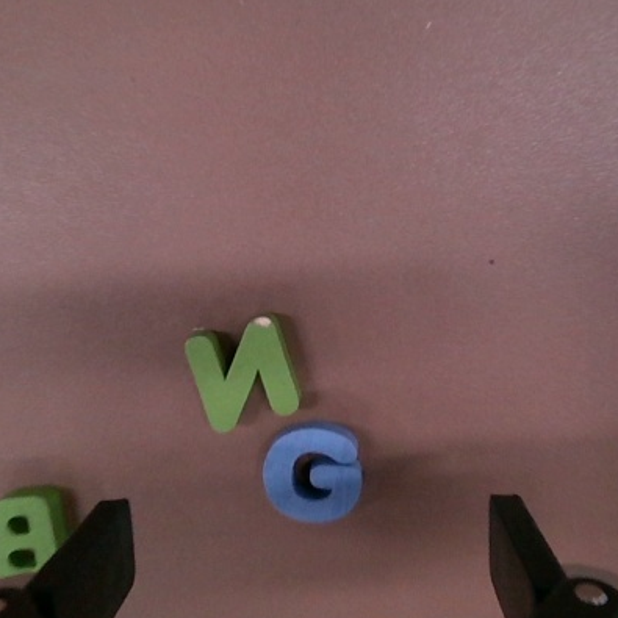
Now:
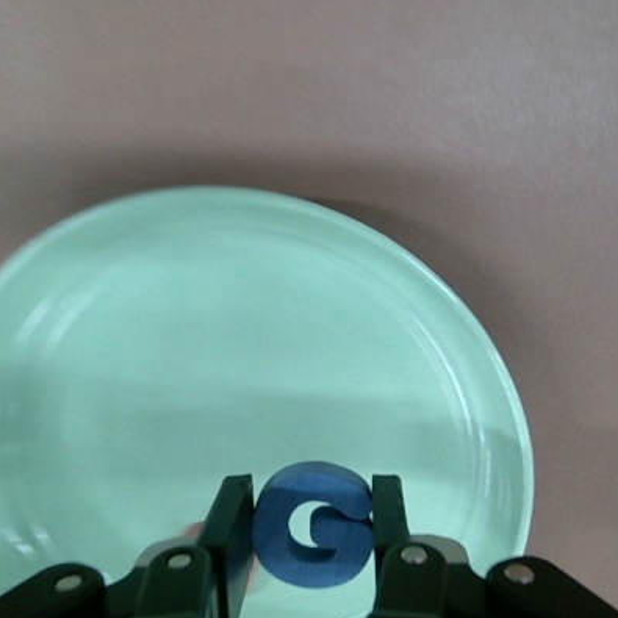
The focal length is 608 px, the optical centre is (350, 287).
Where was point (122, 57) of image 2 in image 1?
out of view
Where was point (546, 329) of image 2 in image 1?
out of view
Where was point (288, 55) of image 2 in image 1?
out of view
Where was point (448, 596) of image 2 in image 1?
on the gripper
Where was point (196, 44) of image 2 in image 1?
out of view
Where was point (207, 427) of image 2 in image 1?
out of view
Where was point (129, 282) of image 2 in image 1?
out of view
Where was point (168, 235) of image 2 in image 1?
out of view
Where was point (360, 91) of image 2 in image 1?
out of view
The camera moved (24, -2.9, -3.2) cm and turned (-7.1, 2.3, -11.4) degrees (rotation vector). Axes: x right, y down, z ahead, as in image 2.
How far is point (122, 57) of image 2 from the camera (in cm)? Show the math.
In image 1: out of view, so can't triangulate
Estimated depth ≈ 19.1 cm
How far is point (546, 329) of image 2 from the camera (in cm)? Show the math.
In image 1: out of view, so can't triangulate
Estimated depth ≈ 20.3 cm
